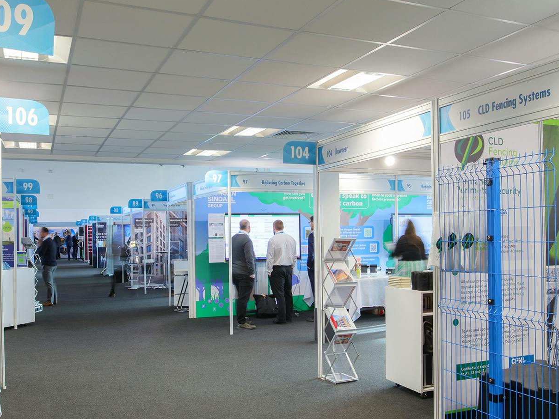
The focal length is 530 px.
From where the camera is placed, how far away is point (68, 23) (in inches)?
167

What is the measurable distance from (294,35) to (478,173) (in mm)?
2072

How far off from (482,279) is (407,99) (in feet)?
13.1

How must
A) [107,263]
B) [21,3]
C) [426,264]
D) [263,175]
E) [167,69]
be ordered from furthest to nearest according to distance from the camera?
1. [107,263]
2. [263,175]
3. [426,264]
4. [167,69]
5. [21,3]

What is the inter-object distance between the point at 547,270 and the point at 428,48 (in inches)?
98.8

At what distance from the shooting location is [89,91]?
6199 mm

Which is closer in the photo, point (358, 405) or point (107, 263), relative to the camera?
point (358, 405)

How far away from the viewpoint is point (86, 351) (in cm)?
661

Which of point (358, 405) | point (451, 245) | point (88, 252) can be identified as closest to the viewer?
point (451, 245)

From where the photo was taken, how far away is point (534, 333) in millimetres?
3718

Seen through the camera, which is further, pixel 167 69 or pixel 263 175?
pixel 263 175

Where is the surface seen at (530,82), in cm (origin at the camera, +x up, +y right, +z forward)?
(75, 148, 315)

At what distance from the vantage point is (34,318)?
29.4 feet

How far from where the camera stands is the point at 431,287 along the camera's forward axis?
15.1 ft

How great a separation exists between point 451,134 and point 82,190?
19.0 meters

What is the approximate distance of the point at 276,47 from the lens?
495 centimetres

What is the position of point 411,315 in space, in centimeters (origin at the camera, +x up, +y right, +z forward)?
(-95, 118, 470)

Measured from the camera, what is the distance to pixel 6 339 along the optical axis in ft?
24.3

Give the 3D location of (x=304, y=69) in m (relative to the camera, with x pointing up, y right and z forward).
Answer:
(1.46, 0.27, 5.64)

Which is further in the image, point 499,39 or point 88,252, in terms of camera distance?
point 88,252

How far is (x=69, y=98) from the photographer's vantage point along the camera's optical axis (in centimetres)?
650

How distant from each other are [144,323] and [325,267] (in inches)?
172

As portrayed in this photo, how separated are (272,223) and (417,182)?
104 inches
